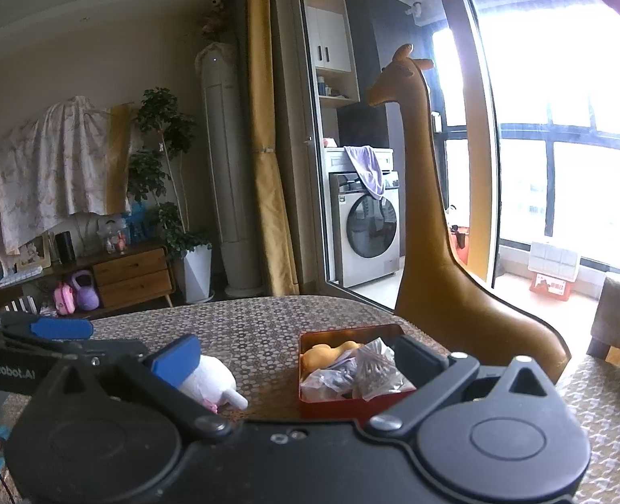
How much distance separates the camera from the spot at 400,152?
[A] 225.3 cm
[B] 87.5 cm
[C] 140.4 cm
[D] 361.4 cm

[A] 225.3 cm

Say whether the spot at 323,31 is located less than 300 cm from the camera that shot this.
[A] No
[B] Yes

[B] Yes

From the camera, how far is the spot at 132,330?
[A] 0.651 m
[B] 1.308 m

[A] 0.651 m

